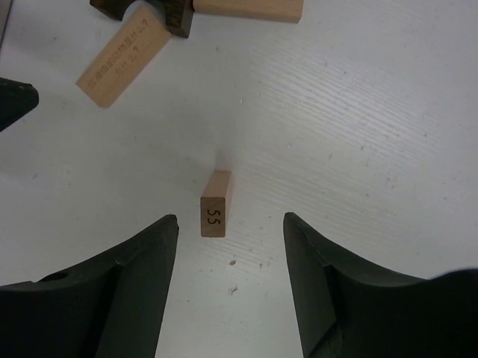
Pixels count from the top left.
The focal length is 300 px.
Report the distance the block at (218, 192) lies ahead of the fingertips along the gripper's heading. 2.7 centimetres
